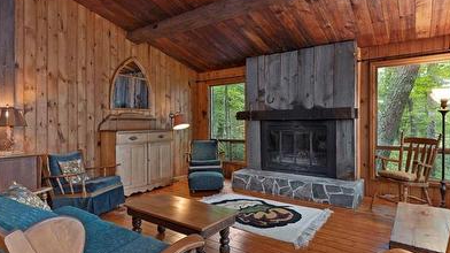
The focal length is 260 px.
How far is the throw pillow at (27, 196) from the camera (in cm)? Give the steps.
Edges: (7, 189), (51, 209)
Physical size ≈ 34.5 cm
Apparent size = sqrt((51 - 7)^2 + (209 - 189)^2) = 48 px
Depth = focal length * physical size / apparent size = 260 * 34.5 / 48 = 186.9 cm
